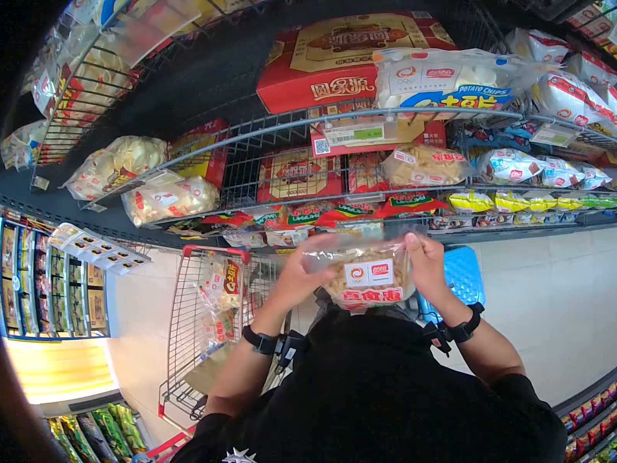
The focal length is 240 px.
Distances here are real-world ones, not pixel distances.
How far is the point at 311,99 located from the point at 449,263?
32.79 inches

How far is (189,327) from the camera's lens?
999mm

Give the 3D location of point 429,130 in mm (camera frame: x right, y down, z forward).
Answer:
(326, -285, 552)

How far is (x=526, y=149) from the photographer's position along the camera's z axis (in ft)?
1.668

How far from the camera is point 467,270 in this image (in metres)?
0.818

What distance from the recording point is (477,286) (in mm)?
801

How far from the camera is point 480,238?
1.031 m

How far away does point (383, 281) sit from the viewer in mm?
367

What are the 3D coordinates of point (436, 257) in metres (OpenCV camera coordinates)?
(0.192, 0.039, 0.320)

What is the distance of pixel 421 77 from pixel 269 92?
0.282m

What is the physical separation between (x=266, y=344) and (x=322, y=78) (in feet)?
1.530

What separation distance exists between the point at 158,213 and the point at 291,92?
0.662 metres

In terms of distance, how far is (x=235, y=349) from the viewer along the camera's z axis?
0.388m

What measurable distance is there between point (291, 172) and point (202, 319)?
82.8 centimetres

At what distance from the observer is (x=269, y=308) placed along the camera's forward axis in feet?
1.227

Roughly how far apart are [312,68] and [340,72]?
5.3 cm

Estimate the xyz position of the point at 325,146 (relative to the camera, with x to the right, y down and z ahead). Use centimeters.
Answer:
(4.4, -24.1, 64.6)

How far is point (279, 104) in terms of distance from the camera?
0.408 metres

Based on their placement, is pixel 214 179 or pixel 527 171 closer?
pixel 527 171
